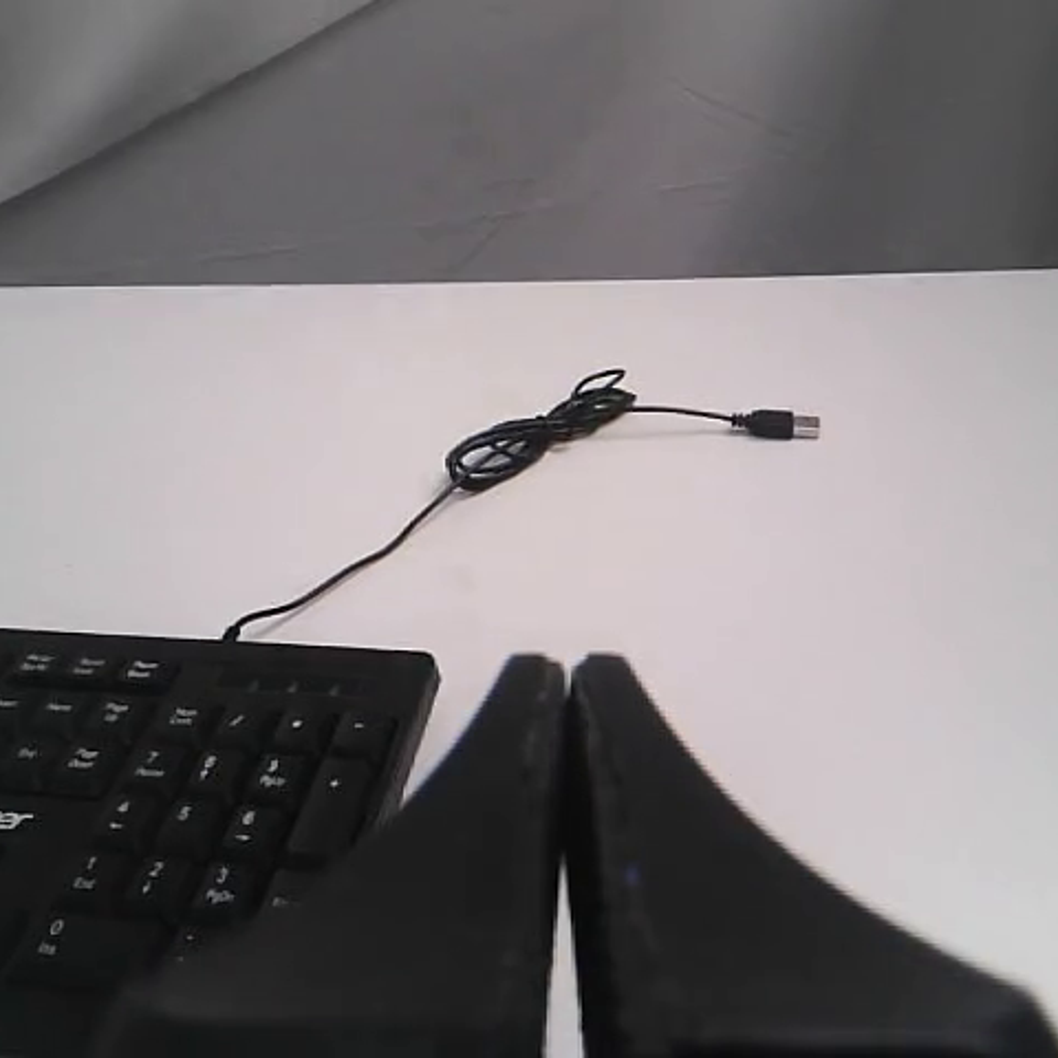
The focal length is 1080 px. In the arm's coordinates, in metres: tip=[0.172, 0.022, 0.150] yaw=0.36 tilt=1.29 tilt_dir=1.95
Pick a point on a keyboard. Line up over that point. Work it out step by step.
Keyboard: pixel (93, 772)
Going straight down, the gripper lands: below the picture
Error right in the picture ≈ -0.148 m
Error up in the picture ≈ 0.139 m
Picture right, in the arm's axes = (cos(yaw), sin(yaw)) = (cos(0.36), sin(0.36)) = (0.936, 0.352)
Picture up, in the arm's axes = (-sin(yaw), cos(yaw)) = (-0.352, 0.936)
Move = error right × picture right + error up × picture up = -0.148 × (0.936, 0.352) + 0.139 × (-0.352, 0.936) = (-0.187, 0.078) m
New position = tip + move = (0.172, 0.022) + (-0.187, 0.078) = (-0.015, 0.100) m
Distance to move = √((-0.187)² + 0.078²) = 0.203 m
Lined up before moving (within 0.02 m)? 0.203 ≥ 0.02, so no
